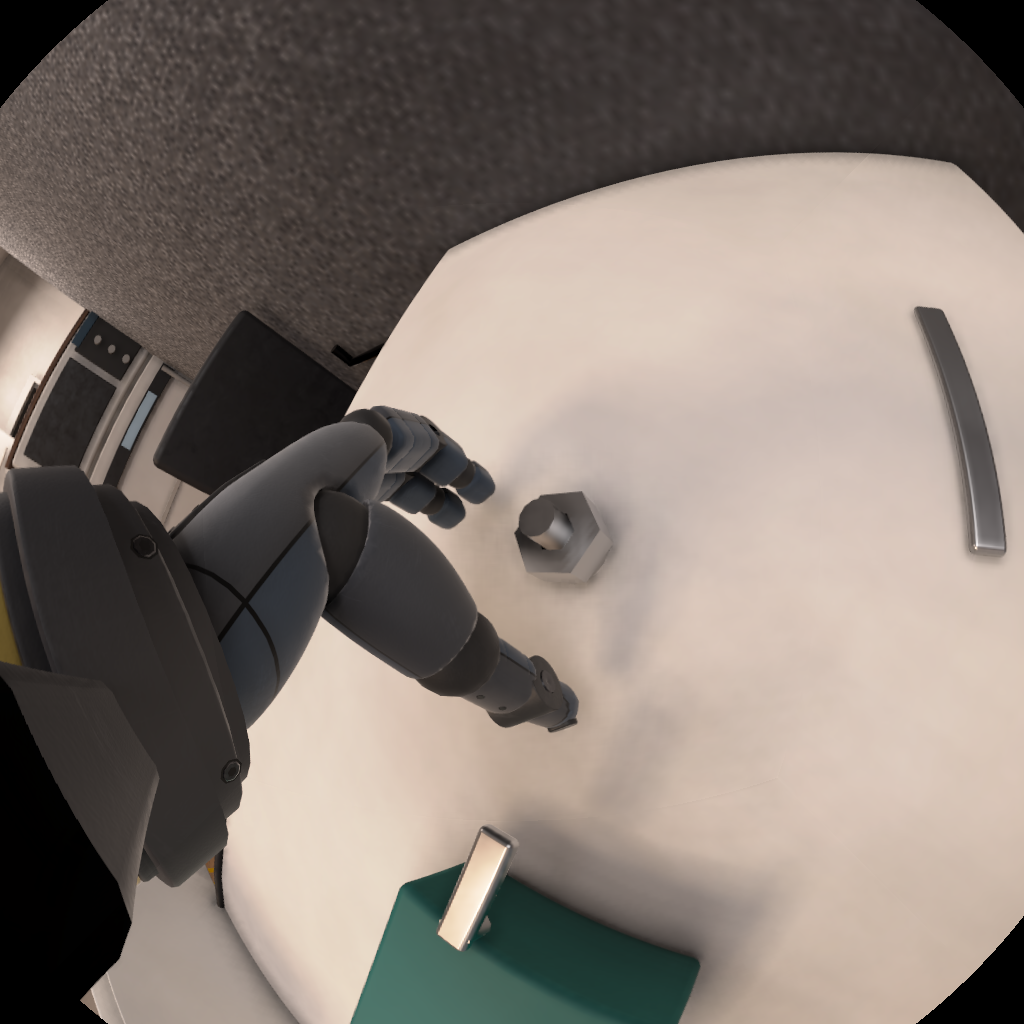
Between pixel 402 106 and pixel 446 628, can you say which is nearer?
pixel 446 628

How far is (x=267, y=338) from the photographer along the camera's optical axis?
27.97 inches

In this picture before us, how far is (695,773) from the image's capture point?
0.105m

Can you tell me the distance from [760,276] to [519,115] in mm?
313

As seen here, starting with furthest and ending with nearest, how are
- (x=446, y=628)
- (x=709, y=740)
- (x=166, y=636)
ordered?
(x=709, y=740), (x=446, y=628), (x=166, y=636)

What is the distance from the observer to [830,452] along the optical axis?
0.120 meters

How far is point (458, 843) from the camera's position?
137 millimetres

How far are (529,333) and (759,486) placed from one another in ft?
0.633

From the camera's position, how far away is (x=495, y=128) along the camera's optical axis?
276 millimetres

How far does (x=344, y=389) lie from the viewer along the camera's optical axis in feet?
2.922

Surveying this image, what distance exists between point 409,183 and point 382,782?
0.604 m

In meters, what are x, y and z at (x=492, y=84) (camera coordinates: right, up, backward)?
(-0.019, 0.424, -0.222)

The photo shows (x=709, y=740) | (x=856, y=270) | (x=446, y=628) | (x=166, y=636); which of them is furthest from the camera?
(x=856, y=270)

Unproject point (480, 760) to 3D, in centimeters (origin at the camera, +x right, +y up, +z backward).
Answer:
(-1.4, -11.2, -15.2)

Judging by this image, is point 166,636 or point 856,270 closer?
point 166,636

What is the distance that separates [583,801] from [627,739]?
0.031 m

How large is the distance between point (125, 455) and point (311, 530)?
1888 mm

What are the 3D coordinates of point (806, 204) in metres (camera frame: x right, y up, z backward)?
(0.214, 0.223, -0.164)

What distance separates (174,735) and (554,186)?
1.661 ft

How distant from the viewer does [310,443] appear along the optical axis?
79mm

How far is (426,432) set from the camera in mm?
138

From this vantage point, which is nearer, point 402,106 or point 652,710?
point 652,710

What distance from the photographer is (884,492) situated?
10.1cm
